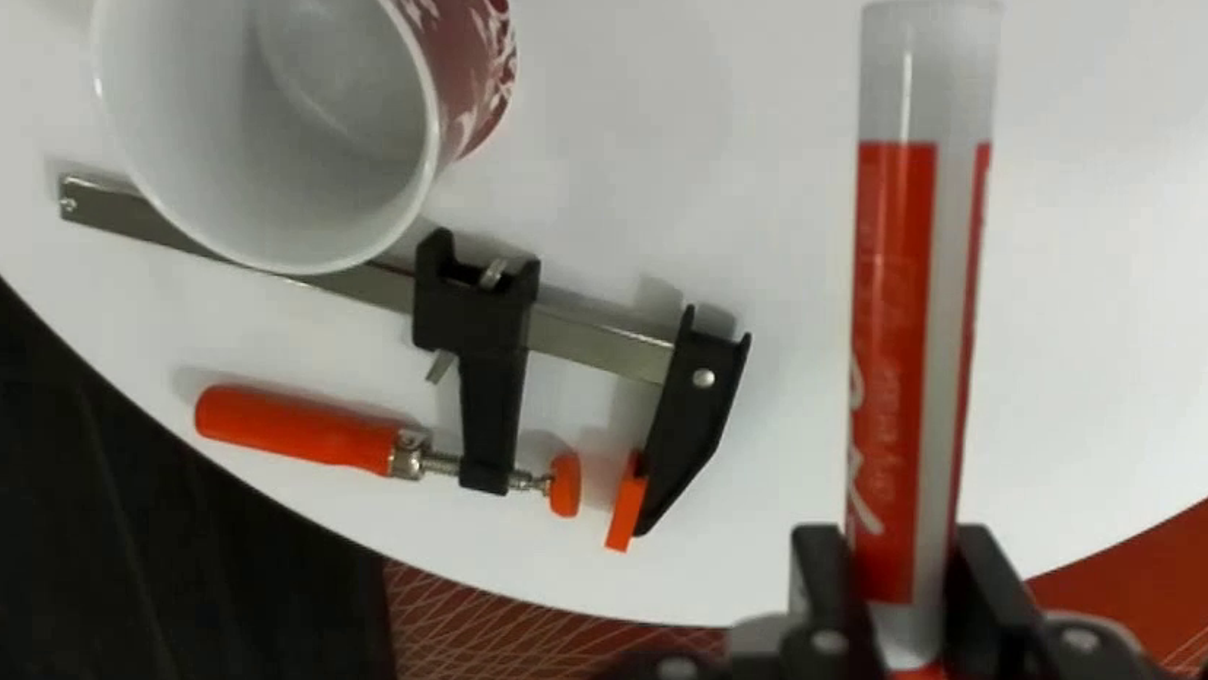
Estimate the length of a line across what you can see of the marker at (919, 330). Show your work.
True size ≈ 1.6 cm
Endpoints: (851, 327), (973, 334)
Size in pixels = sqrt((973 - 851)^2 + (334 - 327)^2) = 122 px
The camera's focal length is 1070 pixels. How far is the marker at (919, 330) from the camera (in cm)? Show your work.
Depth = focal length * true size / size in pixels = 1070 * 1.6 / 122 = 14.0 cm
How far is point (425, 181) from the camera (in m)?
0.29
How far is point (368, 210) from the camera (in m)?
0.32
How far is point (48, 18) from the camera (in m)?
0.36
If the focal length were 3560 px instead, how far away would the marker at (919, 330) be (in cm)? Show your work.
Depth = focal length * true size / size in pixels = 3560 * 1.6 / 122 = 46.7 cm
